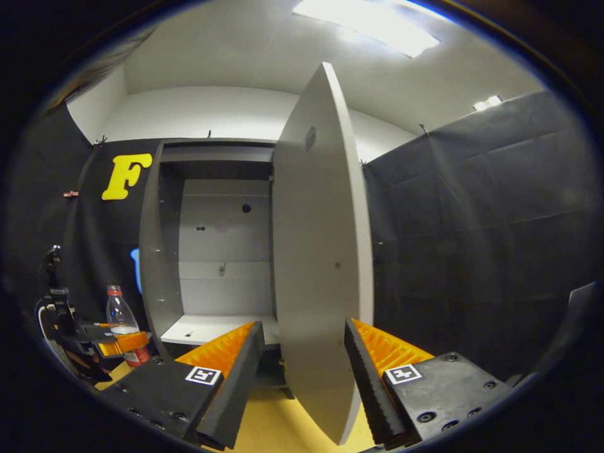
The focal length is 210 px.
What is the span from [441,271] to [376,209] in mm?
587

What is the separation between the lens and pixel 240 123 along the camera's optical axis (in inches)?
51.57

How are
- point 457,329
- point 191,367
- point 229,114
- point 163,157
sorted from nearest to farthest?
point 191,367 < point 163,157 < point 457,329 < point 229,114

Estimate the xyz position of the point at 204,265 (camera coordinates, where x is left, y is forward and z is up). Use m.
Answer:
(0.349, 0.651, -0.155)

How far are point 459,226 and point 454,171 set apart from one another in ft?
0.96

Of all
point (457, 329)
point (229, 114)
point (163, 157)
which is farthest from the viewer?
point (229, 114)

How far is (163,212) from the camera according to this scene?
1.671ft

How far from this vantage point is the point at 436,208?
2.629 feet

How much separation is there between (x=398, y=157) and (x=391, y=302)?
950 millimetres

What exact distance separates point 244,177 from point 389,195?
809 mm

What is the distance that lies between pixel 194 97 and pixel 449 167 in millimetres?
1995

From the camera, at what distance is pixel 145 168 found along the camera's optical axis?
815 mm

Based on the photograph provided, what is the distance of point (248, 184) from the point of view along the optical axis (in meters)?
0.78

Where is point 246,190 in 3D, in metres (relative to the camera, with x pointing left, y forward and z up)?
(0.223, 0.774, 0.165)

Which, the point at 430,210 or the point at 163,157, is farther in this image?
the point at 430,210

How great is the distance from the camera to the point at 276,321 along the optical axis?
57.3 centimetres

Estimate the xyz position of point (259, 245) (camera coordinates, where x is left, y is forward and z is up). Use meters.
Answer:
(0.158, 0.733, -0.078)

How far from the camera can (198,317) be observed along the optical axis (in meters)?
0.57

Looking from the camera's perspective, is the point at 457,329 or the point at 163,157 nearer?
the point at 163,157

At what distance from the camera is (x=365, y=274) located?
0.17m

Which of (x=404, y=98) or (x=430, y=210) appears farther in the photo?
(x=404, y=98)

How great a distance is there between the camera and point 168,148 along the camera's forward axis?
49.5 centimetres

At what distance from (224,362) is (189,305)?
2.201 feet
